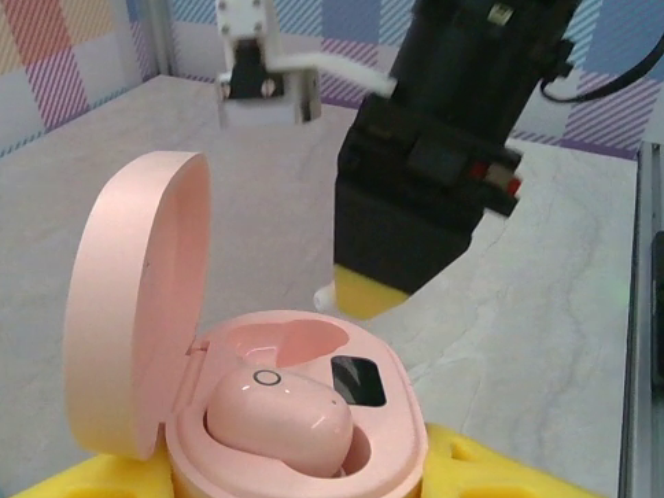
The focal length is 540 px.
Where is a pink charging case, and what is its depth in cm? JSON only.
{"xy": [299, 478], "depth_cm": 6.7}
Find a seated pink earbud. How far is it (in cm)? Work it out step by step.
Position in the image: (275, 425)
Edge pixels: (214, 392), (351, 441)
Size in pixels = sqrt((351 - 214)^2 + (441 - 392)^2) = 145 px
Physical size: about 2.0 cm
Distance from the camera = focal length * physical size / size in pixels = 540 * 2.0 / 145 = 7.4 cm
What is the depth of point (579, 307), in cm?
43.5
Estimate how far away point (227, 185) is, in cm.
60.1
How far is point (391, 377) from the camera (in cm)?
9.3
